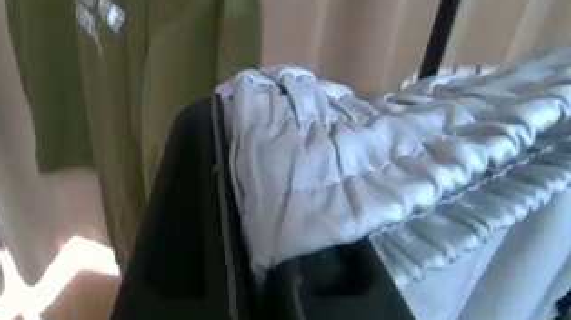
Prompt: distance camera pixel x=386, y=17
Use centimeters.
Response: 111.1 centimeters.

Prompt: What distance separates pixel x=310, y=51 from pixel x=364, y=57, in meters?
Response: 0.134 meters.

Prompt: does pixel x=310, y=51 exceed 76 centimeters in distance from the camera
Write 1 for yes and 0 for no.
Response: 1

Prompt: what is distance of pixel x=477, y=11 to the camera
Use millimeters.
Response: 1251 millimeters.

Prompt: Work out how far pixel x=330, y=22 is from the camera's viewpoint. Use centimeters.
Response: 104.7 centimeters.

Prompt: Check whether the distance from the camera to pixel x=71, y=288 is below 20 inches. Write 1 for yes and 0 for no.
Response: 0

